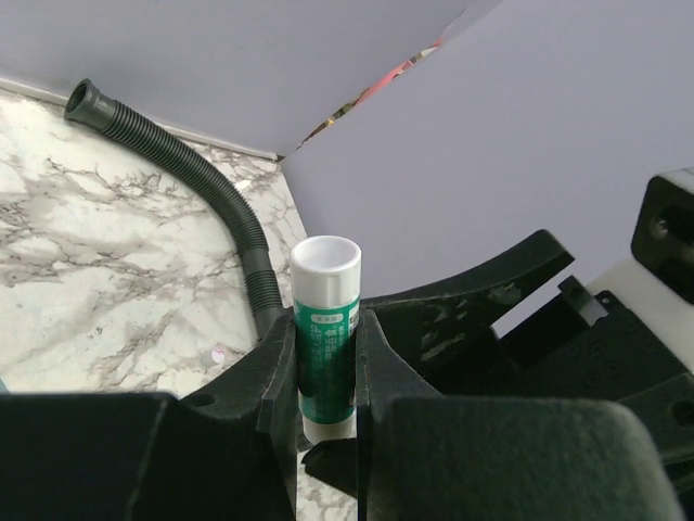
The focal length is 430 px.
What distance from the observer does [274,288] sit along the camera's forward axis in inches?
25.56

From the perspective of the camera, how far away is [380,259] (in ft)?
2.728

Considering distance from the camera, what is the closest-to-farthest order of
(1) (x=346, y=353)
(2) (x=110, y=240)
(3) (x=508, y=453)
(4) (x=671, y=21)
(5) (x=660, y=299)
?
(3) (x=508, y=453)
(1) (x=346, y=353)
(5) (x=660, y=299)
(2) (x=110, y=240)
(4) (x=671, y=21)

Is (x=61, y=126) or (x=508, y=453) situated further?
(x=61, y=126)

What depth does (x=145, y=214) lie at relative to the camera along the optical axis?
561mm

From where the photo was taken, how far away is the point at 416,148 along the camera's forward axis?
0.786m

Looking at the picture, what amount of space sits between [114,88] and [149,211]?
6.68 inches

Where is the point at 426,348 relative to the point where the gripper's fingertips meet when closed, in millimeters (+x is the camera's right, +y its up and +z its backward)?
(43, -21, -54)

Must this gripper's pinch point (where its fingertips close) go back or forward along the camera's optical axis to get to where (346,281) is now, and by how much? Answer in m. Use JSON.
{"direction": "back", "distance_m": 0.035}

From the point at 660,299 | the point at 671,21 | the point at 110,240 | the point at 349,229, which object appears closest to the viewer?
the point at 660,299

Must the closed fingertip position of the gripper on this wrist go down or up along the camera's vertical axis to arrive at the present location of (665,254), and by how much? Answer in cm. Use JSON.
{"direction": "up", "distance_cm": 2.3}

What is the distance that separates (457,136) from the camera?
74.8cm

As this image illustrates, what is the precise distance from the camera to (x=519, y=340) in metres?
0.203

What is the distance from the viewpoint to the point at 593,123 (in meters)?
0.641

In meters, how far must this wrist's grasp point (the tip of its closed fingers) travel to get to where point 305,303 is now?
0.035

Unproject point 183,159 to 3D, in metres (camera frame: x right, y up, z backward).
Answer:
(-0.241, 0.154, -0.612)

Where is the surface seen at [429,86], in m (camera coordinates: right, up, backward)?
(0.144, 0.326, -0.770)

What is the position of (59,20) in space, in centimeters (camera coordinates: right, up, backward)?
(-31.4, 26.4, -45.3)

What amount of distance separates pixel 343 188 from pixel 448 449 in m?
0.856

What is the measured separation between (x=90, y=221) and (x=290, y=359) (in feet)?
1.618

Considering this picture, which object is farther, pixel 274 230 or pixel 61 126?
pixel 274 230

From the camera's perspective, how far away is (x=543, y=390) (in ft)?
0.567

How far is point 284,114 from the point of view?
79.2cm

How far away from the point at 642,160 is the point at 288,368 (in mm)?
702

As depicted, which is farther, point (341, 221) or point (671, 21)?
point (341, 221)

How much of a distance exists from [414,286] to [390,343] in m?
0.609

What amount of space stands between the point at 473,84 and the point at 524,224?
25.8 centimetres
